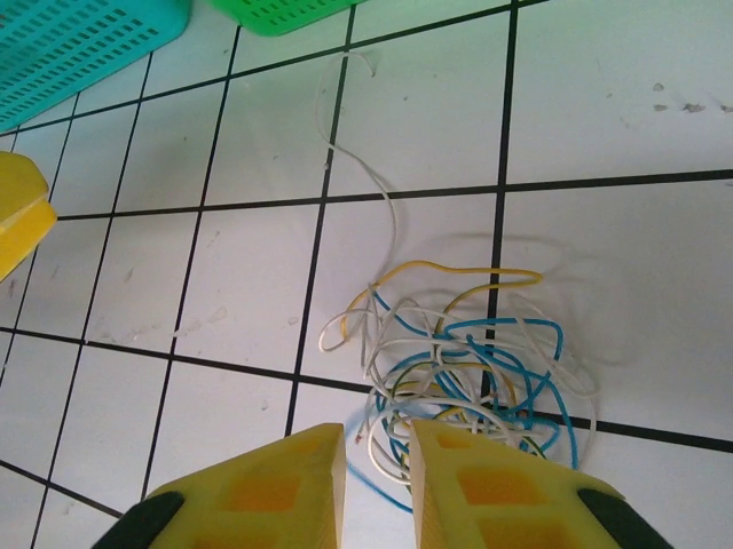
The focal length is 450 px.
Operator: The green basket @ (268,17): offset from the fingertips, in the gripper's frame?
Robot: It's 2.5 inches left, 3.7 inches up and 10.1 inches forward in the gripper's frame.
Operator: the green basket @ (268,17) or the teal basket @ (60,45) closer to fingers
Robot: Looks like the green basket.
